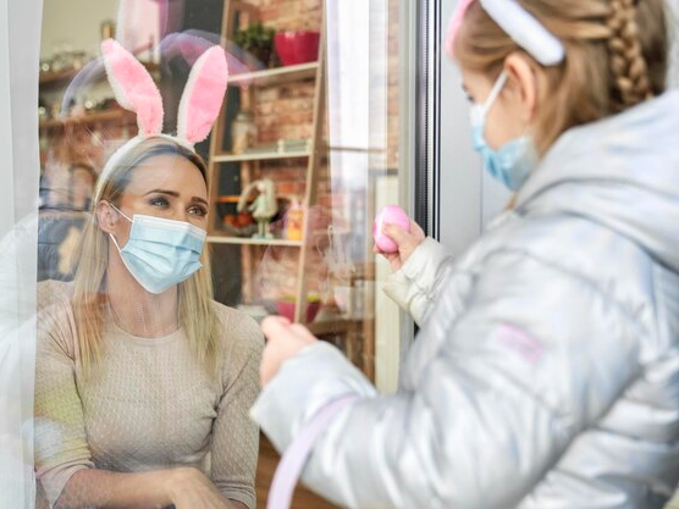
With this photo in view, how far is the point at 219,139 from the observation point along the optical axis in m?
1.43

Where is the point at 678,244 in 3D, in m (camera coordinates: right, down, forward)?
(0.34, -0.01, 0.77)

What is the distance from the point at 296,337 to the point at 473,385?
232 mm

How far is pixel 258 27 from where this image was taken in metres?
1.65

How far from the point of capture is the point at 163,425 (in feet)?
4.48

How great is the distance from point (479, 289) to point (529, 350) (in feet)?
0.29

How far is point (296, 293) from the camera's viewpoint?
1643mm

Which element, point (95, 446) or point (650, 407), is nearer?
point (650, 407)

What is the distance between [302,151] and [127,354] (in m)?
0.67

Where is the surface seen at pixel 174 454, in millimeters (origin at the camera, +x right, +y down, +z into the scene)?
(-298, 360, 1373)

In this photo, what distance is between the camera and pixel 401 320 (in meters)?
1.74

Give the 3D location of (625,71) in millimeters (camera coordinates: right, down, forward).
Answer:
(309, -198, 824)

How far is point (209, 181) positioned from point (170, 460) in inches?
20.1

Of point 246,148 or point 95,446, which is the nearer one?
point 95,446

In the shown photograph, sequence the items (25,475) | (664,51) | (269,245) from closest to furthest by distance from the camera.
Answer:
(664,51)
(25,475)
(269,245)

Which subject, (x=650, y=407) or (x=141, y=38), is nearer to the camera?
(x=650, y=407)

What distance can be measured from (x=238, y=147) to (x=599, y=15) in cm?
89

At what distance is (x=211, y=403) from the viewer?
1.41 metres

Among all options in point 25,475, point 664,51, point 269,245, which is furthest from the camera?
point 269,245

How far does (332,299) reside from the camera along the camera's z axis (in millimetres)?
1751

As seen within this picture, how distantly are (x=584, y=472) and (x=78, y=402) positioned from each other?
87cm

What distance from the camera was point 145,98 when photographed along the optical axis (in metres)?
1.30

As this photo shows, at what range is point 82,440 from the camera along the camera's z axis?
51.0 inches
